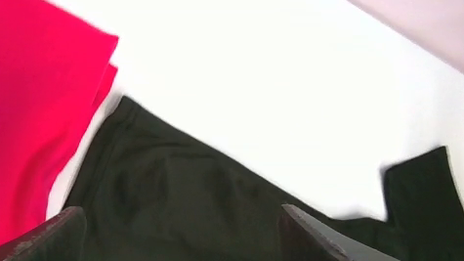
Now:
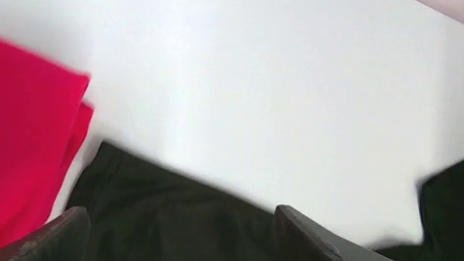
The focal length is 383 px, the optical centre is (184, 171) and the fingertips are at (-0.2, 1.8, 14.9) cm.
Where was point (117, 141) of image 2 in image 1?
[134, 97]
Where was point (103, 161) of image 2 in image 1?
[123, 111]
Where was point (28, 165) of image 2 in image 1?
[64, 104]
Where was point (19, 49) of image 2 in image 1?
[57, 8]
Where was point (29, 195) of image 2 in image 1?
[63, 129]
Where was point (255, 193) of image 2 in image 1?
[246, 157]
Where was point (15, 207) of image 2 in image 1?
[50, 136]
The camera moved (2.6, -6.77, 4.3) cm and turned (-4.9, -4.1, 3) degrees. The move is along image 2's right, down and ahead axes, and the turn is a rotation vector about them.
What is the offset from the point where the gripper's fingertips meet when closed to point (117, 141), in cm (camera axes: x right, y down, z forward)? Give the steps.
Match in image 1: (134, 97)
Lens distortion: small
Without the rotation = (134, 97) rotated by (4.9, 4.1, -3) degrees = (156, 65)
Disparity in y = 65 - 141 = -76 px
Pixels from centre = 65 - 171 = -106 px
Depth = (focal length · move down - pixels from centre · move ahead) / disparity = (383 · (-6.77) - (-106) · 4.3) / (-76) = (-2592.91 - (-455.8)) / (-76) = -2137.11 / (-76) = 28.1 cm
Right of the camera = (x - centre x) · depth / focal length = (117 - 184) · 28.1 / 383 = -4.9 cm
Down from the camera = (y - centre y) · depth / focal length = (141 - 171) · 28.1 / 383 = -2.2 cm
From the fingertips = (right, down, depth) - fingertips = (-4.9, -2.2, 28.1) - (-0.2, 1.8, 14.9) = (-4.7, -4.0, 13.2) cm
Would closing now pinch that exact spot? no
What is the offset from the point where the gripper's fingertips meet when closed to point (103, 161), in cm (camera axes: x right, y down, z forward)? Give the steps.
Match in image 1: (123, 111)
Lens distortion: small
Without the rotation = (123, 111) rotated by (4.9, 4.1, -3) degrees = (146, 80)
Disparity in y = 80 - 161 = -81 px
Pixels from centre = 80 - 171 = -91 px
Depth = (focal length · move down - pixels from centre · move ahead) / disparity = (383 · (-6.77) - (-91) · 4.3) / (-81) = (-2592.91 - (-391.3)) / (-81) = -2201.61 / (-81) = 27.2 cm
Right of the camera = (x - centre x) · depth / focal length = (103 - 184) · 27.2 / 383 = -5.8 cm
Down from the camera = (y - centre y) · depth / focal length = (161 - 171) · 27.2 / 383 = -0.7 cm
From the fingertips = (right, down, depth) - fingertips = (-5.8, -0.7, 27.2) - (-0.2, 1.8, 14.9) = (-5.6, -2.5, 12.3) cm
Would closing now pinch that exact spot? no
